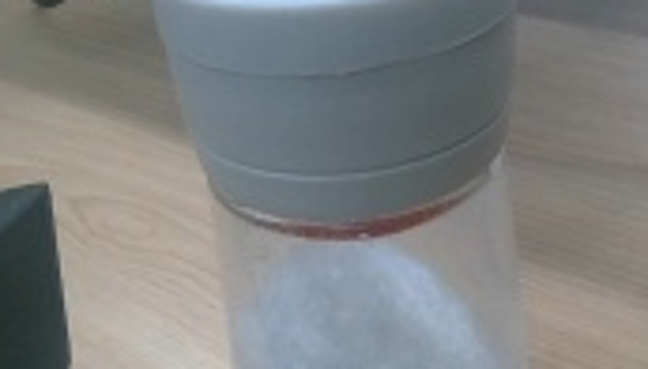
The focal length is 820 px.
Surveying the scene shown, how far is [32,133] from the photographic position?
39.3cm

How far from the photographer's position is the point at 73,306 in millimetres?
282

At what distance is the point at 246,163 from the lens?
0.126 meters

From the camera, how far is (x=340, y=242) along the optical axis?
13.2 centimetres

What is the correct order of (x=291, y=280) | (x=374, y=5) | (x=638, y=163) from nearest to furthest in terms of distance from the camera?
1. (x=374, y=5)
2. (x=291, y=280)
3. (x=638, y=163)

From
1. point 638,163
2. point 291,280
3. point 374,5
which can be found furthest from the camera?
point 638,163

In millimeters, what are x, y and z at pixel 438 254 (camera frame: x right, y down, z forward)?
(20, 12, 138)

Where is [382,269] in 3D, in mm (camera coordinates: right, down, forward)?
(10, 14, 136)

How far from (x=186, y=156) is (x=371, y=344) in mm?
227

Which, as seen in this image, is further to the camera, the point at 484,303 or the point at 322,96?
the point at 484,303

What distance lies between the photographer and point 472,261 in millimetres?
144

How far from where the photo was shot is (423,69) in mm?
113

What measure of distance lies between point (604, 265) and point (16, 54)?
0.356 m

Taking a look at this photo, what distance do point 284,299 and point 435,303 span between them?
1.03 inches

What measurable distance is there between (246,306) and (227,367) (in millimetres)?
106

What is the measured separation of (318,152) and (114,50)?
36.9 cm

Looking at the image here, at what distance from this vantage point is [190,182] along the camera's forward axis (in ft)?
1.113

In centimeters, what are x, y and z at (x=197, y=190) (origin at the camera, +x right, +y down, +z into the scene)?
(-5.0, 0.2, 33.3)

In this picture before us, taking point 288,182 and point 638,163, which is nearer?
point 288,182

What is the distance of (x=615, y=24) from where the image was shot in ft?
1.355

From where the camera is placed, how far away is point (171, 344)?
26.1cm

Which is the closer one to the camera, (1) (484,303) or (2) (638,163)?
(1) (484,303)

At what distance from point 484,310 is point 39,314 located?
8.7cm
